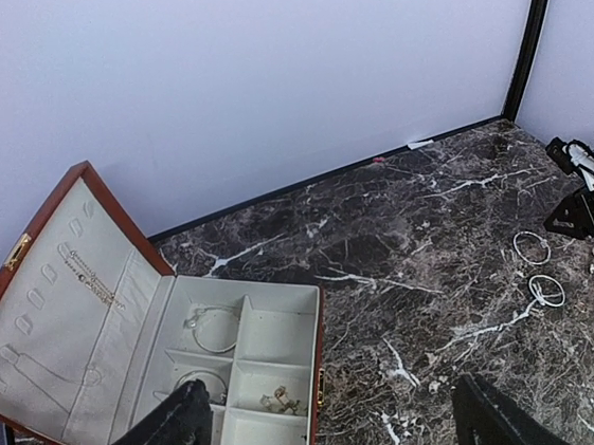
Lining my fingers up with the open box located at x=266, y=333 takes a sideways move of 7.3 cm left.
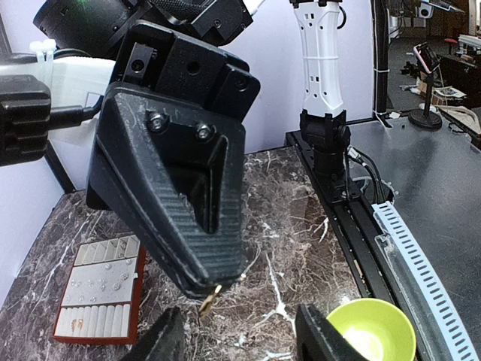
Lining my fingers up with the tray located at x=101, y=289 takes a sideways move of 22.2 cm left.
